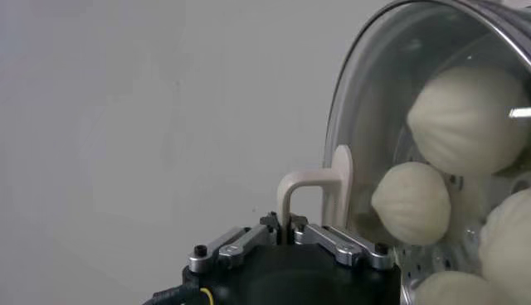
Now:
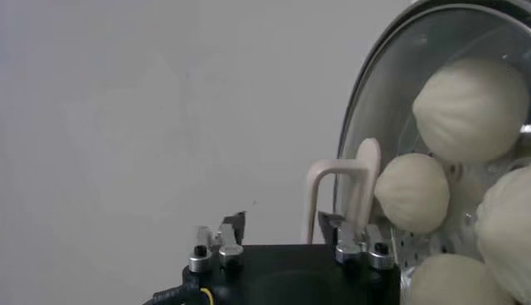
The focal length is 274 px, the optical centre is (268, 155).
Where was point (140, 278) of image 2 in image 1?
[143, 289]
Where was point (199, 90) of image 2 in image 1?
[191, 97]
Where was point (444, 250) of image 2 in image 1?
[447, 264]
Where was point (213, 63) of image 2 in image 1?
[204, 68]
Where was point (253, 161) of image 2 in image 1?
[250, 166]
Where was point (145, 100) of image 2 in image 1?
[137, 110]
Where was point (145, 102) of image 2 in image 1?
[137, 112]
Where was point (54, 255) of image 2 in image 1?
[56, 270]
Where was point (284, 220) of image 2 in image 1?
hidden
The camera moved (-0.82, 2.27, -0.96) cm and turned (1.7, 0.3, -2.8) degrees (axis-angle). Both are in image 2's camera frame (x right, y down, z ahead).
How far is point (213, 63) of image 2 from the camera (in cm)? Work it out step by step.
Same point in image 1: (204, 68)
Lens distortion: small
Without the rotation = (204, 68) rotated by (-1.7, -0.3, 2.8) degrees = (207, 74)
Shift in y = 74 - 63 = 11 px
Pixels from centre = 74 - 155 = -81 px
Depth = (focal length * move down - pixels from centre * move ahead) / shift = (274 * 2.27 - (-81) * (-0.96)) / 11 = (621.98 - 77.76) / 11 = 544.22 / 11 = 49.5 cm
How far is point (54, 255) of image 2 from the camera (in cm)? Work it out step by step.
Same point in image 1: (56, 270)
Lens distortion: small
Without the rotation = (56, 270) rotated by (-1.7, -0.3, 2.8) degrees = (45, 269)
Shift in y = 269 - 255 = 14 px
Pixels from centre = 269 - 155 = 114 px
Depth = (focal length * move down - pixels from centre * move ahead) / shift = (274 * 2.27 - 114 * (-0.96)) / 14 = (621.98 - (-109.44)) / 14 = 731.42 / 14 = 52.2 cm
